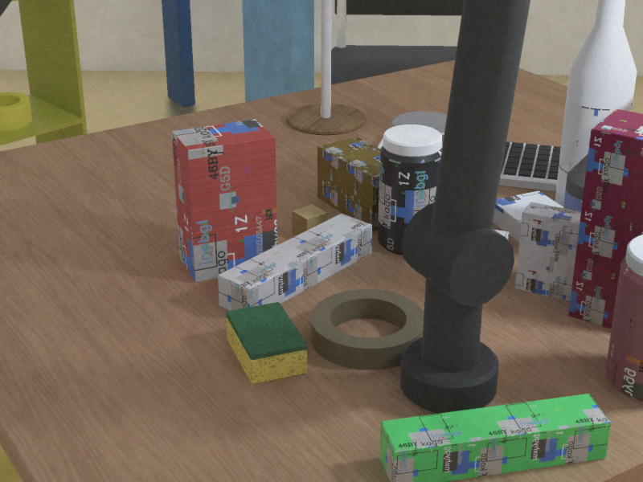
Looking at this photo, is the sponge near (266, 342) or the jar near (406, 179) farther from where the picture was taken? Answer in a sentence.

In this photo, of the sponge near (266, 342) and the jar near (406, 179), the more distant one is the jar.

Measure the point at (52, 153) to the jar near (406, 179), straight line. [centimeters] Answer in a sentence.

The actual distance between the point at (52, 153) and the jar near (406, 179) is close to 57.2 cm.

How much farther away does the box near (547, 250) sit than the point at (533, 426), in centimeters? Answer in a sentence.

The box near (547, 250) sits deeper in the scene than the point at (533, 426), by 24.7 cm.

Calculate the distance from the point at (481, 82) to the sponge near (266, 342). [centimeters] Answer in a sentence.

The distance separating the point at (481, 82) and the sponge near (266, 342) is roughly 32.3 cm.

